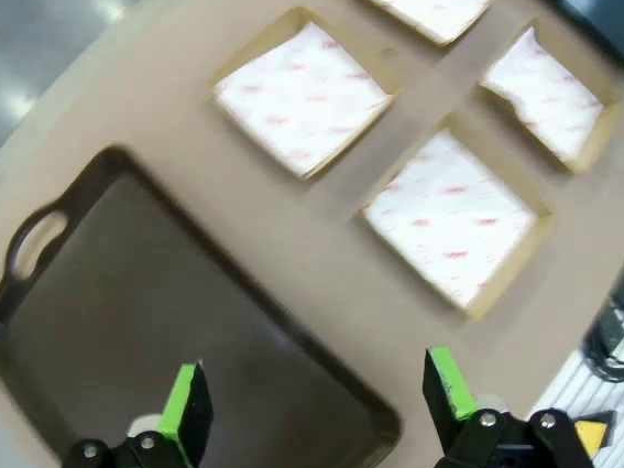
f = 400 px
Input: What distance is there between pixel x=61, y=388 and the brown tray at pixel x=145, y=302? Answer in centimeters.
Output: Around 14.3 centimeters
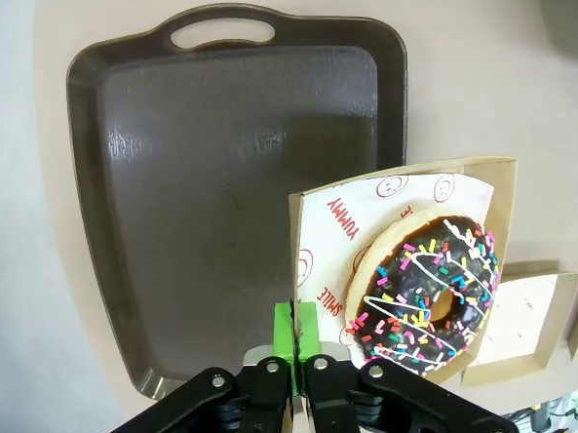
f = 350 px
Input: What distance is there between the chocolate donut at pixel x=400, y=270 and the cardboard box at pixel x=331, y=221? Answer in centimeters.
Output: Around 3.8 centimeters
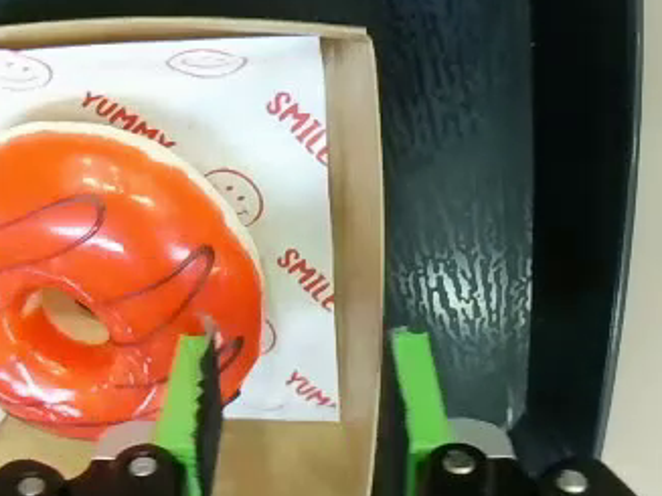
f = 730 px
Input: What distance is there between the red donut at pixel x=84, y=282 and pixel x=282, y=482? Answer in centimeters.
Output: Around 8.9 centimeters
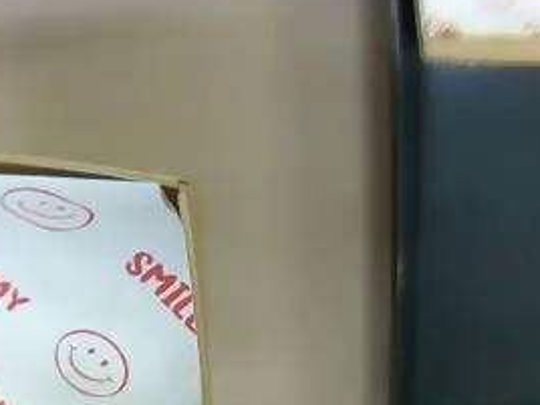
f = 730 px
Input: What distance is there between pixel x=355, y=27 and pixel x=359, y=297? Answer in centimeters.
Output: Around 12.6 centimeters
